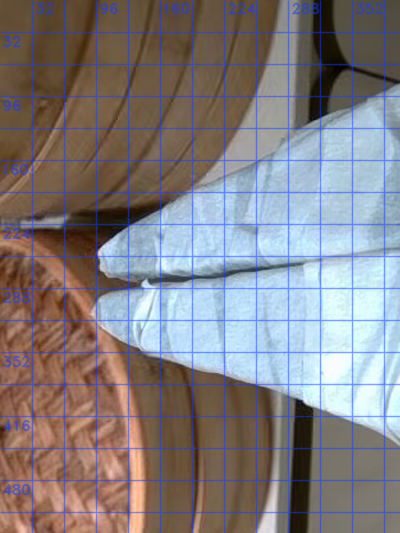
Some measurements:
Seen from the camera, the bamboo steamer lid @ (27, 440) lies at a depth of 0.442 m.
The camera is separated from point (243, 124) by 0.458 m.
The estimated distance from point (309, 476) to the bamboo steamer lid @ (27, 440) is 0.190 m.
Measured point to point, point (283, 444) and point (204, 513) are 0.073 m apart.
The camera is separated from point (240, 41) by 0.426 m.
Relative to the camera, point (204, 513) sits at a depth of 0.414 m.
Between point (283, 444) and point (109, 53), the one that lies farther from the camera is point (283, 444).
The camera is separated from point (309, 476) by 0.482 m.
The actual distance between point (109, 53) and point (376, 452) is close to 0.352 m.
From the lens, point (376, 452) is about 0.546 m away.
